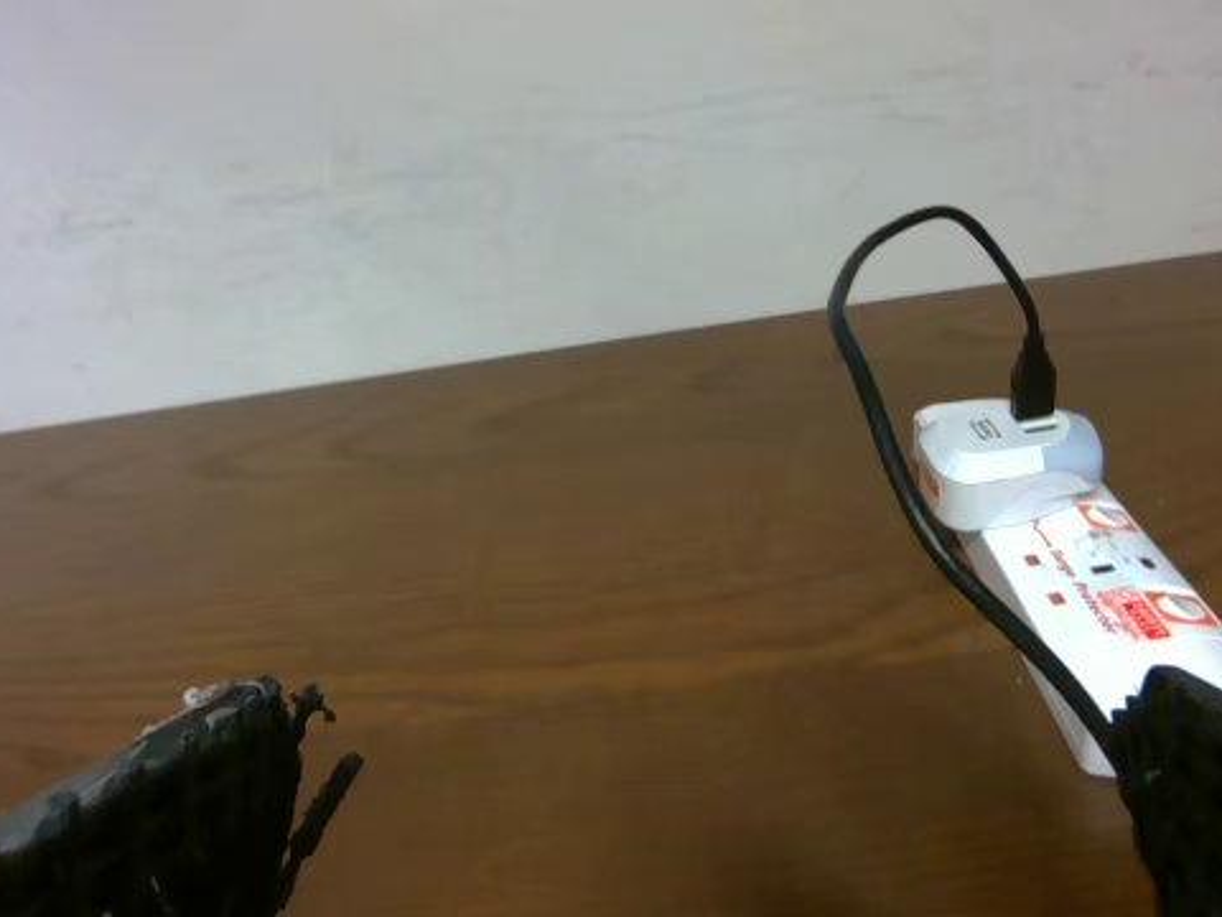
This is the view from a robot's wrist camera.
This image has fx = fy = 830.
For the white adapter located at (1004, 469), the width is 0.051 meters.
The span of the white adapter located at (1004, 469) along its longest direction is 0.073 meters.
